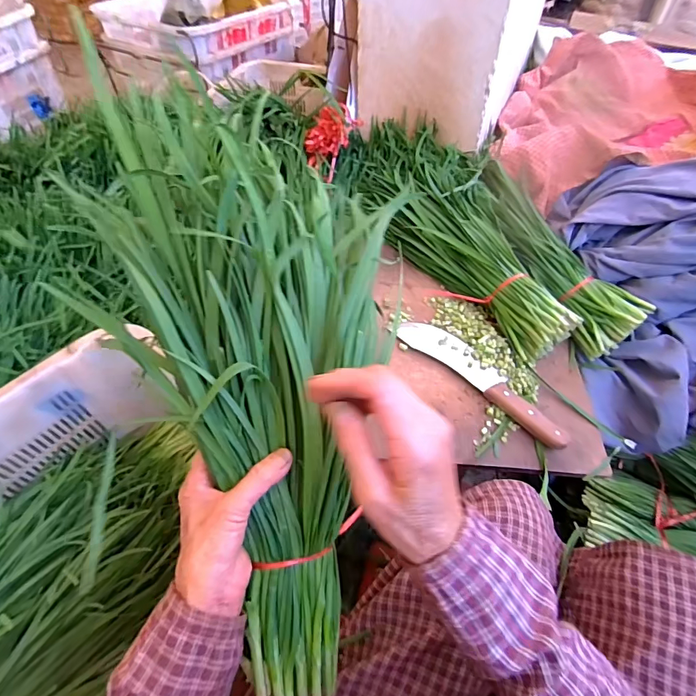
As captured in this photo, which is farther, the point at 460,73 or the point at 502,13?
the point at 460,73

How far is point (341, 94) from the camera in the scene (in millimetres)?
856

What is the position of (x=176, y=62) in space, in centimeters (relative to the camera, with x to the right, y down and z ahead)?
(-57.6, -96.8, 144.8)

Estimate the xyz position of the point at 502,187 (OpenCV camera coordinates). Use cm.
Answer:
(28.7, -29.4, 75.7)

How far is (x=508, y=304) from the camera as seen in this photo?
2.026 feet

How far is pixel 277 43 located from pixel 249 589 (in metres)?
1.896

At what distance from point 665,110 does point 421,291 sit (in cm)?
82.9

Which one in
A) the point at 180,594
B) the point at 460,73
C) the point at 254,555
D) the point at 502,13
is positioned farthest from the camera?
the point at 460,73

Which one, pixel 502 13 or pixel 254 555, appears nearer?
pixel 254 555

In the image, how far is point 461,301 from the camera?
2.263ft

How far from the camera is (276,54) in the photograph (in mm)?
1660

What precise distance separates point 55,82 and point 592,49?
174.2 centimetres

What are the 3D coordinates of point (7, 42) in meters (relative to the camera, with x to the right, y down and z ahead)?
(-1.080, -0.975, 1.385)

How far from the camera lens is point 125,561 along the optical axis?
0.606 m

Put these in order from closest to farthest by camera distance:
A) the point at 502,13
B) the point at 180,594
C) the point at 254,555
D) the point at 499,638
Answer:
the point at 499,638, the point at 180,594, the point at 254,555, the point at 502,13

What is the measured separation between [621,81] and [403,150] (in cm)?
65.2

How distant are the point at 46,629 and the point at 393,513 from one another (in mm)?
582

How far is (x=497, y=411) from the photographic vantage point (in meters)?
0.573

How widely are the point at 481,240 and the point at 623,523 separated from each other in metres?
0.478

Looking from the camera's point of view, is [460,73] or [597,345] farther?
[460,73]

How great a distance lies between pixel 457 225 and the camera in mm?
694

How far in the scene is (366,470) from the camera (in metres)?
0.246

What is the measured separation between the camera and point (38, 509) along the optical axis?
2.129 ft
